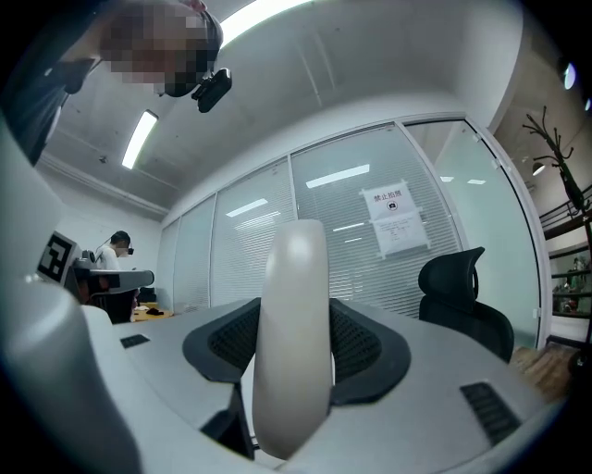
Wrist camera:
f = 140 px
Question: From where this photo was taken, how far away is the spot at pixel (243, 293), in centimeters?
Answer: Close to 111.5 centimeters.

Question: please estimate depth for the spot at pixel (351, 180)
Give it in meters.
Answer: About 0.954 meters from the camera.

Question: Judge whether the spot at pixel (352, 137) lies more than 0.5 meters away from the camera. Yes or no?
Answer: yes

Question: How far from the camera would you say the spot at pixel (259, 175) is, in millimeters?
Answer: The depth is 1388 millimeters.

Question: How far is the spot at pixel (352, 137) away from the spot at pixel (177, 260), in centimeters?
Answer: ~281.7 centimeters

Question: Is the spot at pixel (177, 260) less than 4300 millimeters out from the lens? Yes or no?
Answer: yes

